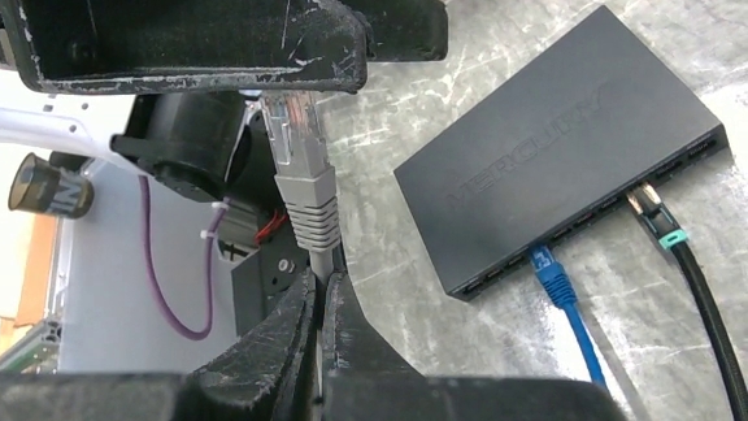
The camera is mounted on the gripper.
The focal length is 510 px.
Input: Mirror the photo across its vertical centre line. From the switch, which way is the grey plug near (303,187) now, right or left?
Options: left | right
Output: right
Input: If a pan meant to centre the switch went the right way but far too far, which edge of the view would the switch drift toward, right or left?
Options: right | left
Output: left
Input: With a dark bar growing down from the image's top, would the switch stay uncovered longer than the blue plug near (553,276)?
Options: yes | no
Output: no
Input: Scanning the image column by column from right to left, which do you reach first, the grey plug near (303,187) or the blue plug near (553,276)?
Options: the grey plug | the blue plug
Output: the blue plug
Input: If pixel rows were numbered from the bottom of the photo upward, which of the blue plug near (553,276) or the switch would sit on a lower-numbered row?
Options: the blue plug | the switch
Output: the blue plug
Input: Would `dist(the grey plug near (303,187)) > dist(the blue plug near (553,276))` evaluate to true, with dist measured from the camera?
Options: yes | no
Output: no
